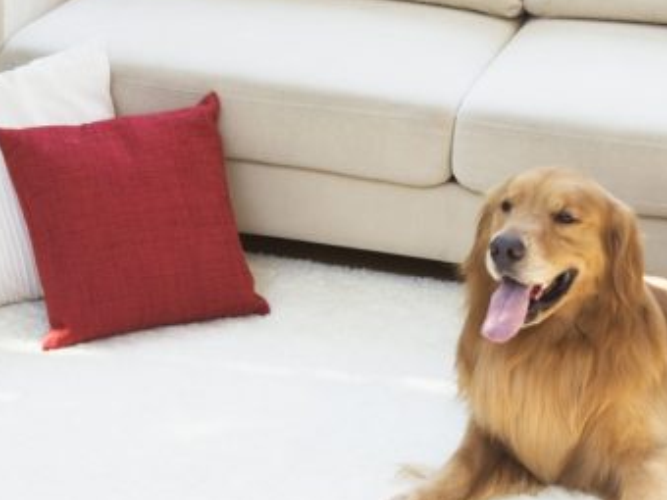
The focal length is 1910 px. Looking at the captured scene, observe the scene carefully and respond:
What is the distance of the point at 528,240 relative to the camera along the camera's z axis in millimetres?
2774

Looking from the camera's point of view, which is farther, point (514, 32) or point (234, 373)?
point (514, 32)

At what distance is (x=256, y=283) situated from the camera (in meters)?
3.60

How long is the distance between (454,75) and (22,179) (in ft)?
2.66

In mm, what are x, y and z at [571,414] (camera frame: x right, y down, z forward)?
(361, 249, 2879)

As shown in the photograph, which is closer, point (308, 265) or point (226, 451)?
point (226, 451)

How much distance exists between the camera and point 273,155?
11.6 ft

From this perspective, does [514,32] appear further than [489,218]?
Yes

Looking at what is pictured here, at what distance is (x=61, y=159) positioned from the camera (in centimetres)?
335

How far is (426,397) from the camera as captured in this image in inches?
126

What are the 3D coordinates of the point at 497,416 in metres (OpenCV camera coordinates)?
(0.25, 0.25, 2.90)

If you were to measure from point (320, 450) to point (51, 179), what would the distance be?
2.35ft

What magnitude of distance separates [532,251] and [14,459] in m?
0.87

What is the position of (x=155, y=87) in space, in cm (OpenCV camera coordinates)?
(-33, -30, 356)

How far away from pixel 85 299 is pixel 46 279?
0.29 ft

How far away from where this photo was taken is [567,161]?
335 cm

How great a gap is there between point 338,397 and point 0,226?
0.71m

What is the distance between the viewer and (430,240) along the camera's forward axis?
11.6 ft

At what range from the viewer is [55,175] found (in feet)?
11.0

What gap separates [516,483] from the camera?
2944 millimetres

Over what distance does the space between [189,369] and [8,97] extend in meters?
0.63
